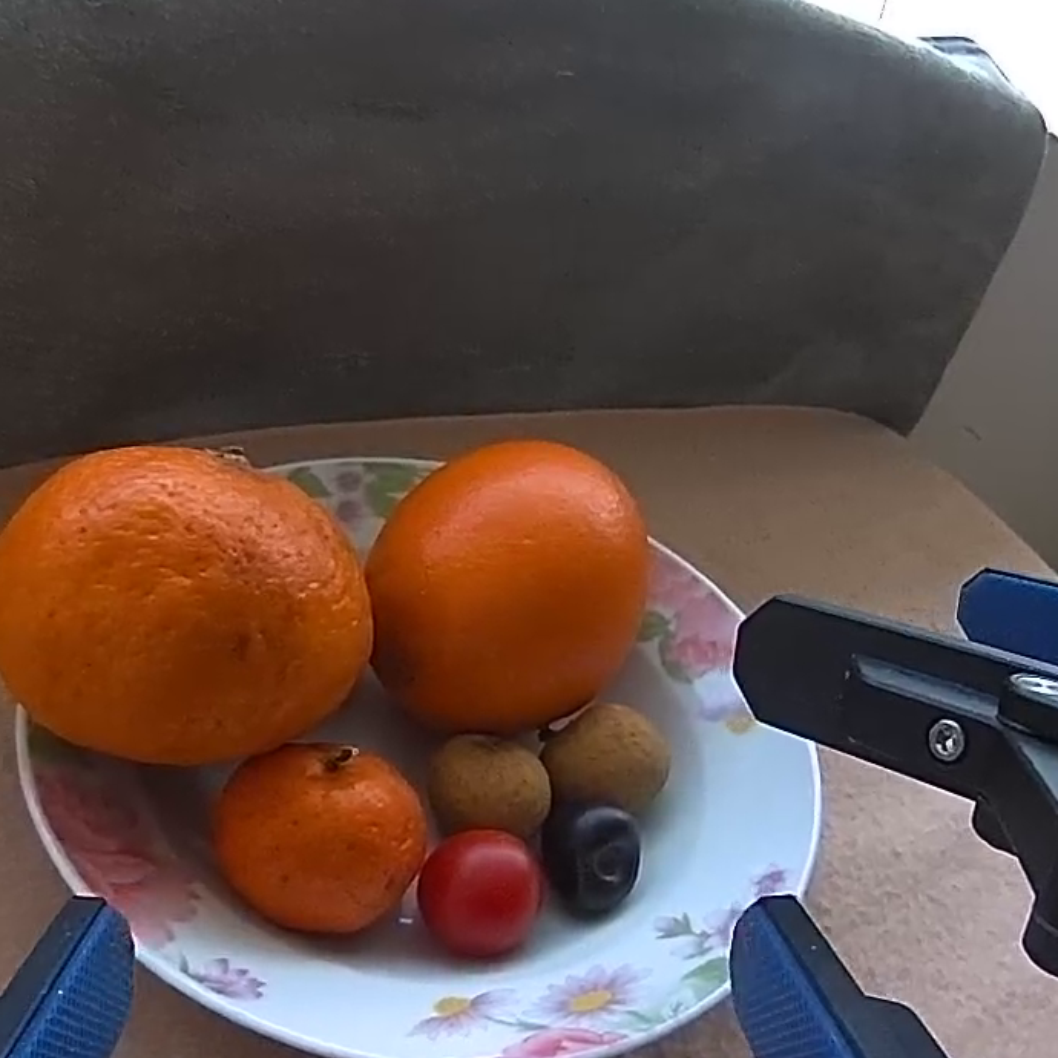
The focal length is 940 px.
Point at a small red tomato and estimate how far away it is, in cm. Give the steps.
Pixel: (480, 887)
Opposite edges: (449, 952), (508, 834)
Size in the image = sqrt((508 - 449)**2 + (952 - 834)**2) = 132 px
Physical size ~ 2.6 cm
Depth = focal length * physical size / size in the image = 940 * 2.6 / 132 = 18.5 cm
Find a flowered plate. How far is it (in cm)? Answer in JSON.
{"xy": [591, 991], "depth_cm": 16.5}
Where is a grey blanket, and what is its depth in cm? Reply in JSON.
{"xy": [54, 160], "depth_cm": 19.4}
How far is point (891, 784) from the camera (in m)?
0.247
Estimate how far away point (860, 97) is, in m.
0.278
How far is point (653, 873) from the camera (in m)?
0.199
